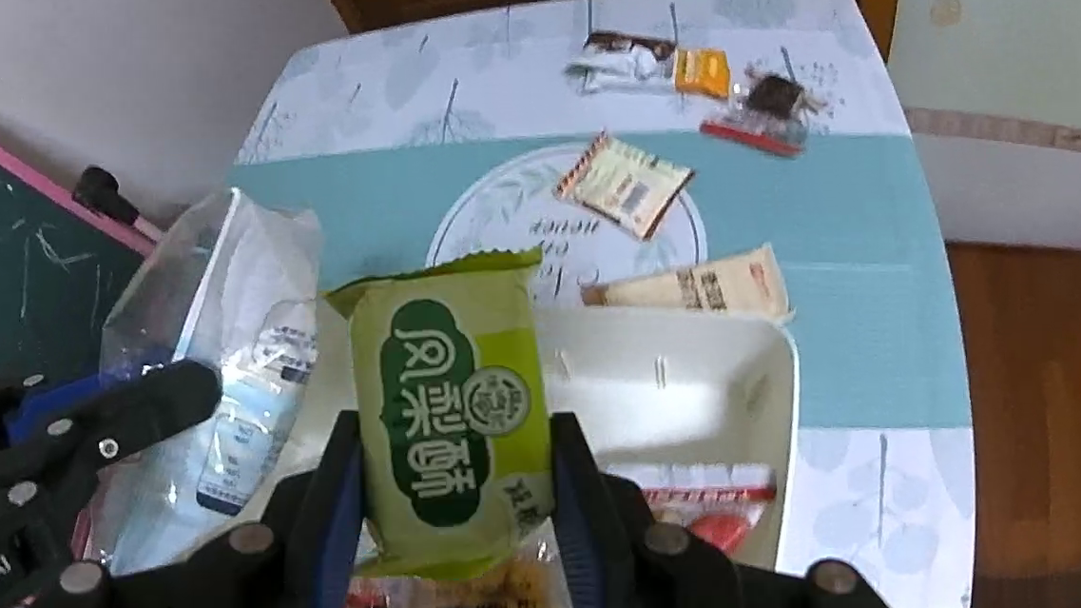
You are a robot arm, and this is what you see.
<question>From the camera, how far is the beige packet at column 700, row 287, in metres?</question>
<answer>0.339 metres from the camera.</answer>
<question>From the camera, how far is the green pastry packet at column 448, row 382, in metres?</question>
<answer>0.112 metres from the camera.</answer>
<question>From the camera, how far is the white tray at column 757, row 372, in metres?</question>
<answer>0.276 metres from the camera.</answer>
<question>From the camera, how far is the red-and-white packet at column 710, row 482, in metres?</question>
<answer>0.241 metres from the camera.</answer>
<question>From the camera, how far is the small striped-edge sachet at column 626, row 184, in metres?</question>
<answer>0.399 metres from the camera.</answer>
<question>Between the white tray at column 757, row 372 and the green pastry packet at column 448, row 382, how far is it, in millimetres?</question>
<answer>I get 231 millimetres.</answer>
